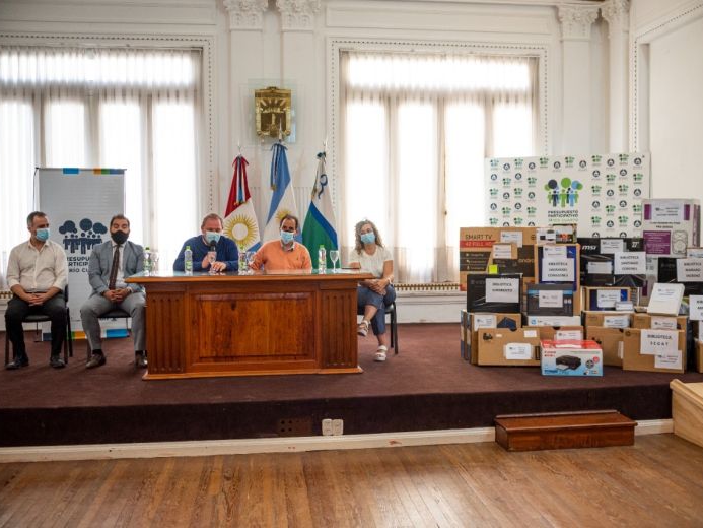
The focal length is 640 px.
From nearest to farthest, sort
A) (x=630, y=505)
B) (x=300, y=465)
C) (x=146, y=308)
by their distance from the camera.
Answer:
(x=630, y=505), (x=300, y=465), (x=146, y=308)

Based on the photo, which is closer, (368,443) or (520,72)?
(368,443)

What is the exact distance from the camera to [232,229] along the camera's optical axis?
6.91m

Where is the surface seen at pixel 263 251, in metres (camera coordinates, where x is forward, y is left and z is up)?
(5.25, 0.72, 0.10)

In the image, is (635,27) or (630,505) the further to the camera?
(635,27)

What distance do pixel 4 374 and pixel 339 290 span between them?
99.9 inches

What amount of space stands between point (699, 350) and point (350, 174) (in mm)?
4265

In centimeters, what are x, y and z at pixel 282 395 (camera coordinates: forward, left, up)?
(394, 42, -81)

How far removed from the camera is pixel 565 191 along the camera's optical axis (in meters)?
6.81

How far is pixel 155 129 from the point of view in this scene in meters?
7.33

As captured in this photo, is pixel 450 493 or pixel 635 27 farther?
pixel 635 27

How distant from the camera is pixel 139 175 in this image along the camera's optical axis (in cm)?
734

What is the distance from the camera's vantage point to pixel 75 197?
253 inches

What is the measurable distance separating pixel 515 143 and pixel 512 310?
3510 mm

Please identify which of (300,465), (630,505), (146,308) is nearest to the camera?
(630,505)

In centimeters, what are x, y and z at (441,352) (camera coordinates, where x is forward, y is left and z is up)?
(544, -77, -76)

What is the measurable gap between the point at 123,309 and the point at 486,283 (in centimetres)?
288

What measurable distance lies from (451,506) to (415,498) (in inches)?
7.5

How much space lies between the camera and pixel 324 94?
735 centimetres

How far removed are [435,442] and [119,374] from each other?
7.73ft

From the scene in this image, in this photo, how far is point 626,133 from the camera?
7.39 m

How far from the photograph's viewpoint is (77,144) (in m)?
7.23

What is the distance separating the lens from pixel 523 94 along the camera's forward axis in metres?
7.72
